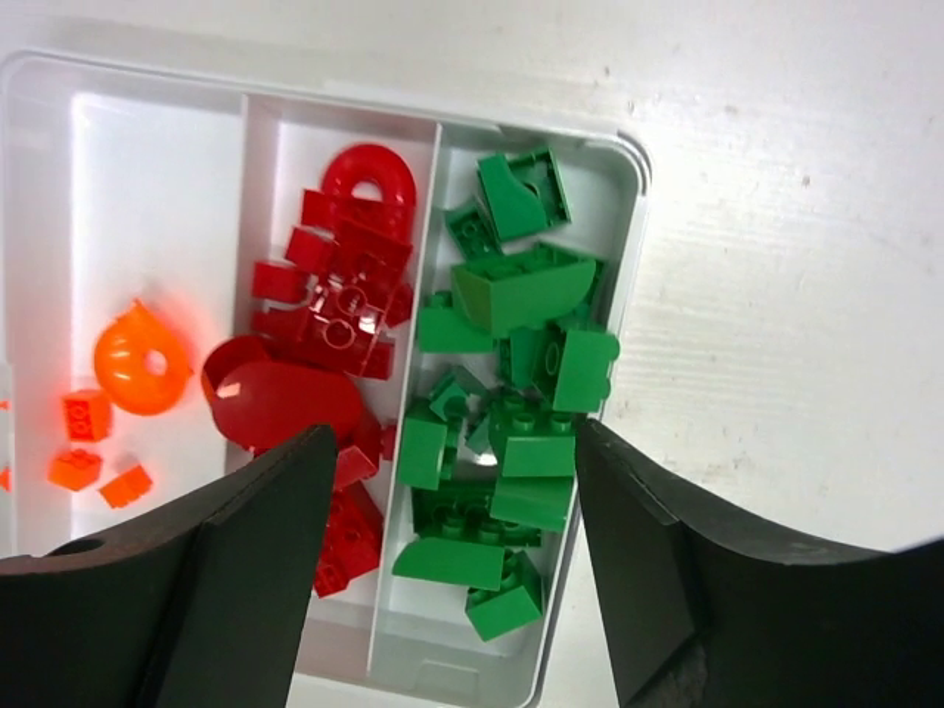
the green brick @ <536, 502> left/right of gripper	Right.
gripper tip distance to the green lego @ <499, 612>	157 mm.
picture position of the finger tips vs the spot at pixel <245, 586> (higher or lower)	Higher.
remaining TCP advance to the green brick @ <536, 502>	28 mm.
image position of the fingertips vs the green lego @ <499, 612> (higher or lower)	Higher.
